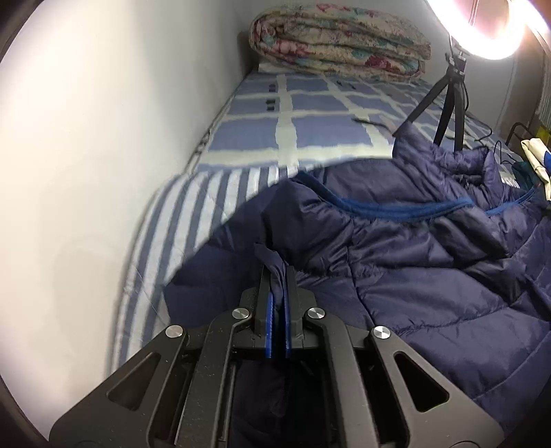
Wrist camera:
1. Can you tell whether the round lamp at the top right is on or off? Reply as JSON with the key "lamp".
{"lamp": "on"}
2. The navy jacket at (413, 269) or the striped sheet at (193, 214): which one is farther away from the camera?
The striped sheet, it's more distant.
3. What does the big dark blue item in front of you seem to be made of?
Soft, wrinkled fabric
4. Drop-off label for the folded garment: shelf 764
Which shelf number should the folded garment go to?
The folded garment should go to shelf 764.
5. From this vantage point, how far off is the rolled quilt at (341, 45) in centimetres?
About 55.0cm.
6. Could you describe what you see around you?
A navy garment with small round snaps is spread out over blue and white bedding. A patterned bundle of cloth sits at the far end, and a lamp on a black stand is at the top right. A plain pale surface fills the left side.
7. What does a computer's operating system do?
It manages the computer's hardware and lets other programs run on it.
